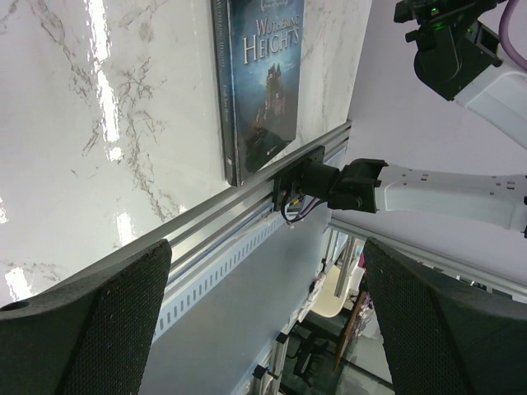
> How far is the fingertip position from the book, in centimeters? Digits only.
23.7
